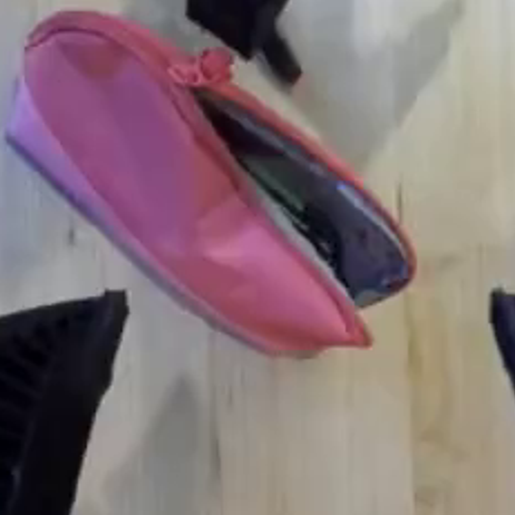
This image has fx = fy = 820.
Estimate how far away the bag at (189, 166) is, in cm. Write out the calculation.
Physical size ≈ 22.7 cm
Endpoints: (40, 25), (369, 336)
Size in the image = sqrt((369 - 40)^2 + (336 - 25)^2) = 453 px
Distance from the camera = focal length * physical size / size in the image = 820 * 22.7 / 453 = 41.1 cm
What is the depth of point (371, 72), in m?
0.533
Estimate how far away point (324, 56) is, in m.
0.518
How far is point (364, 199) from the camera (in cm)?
40.6
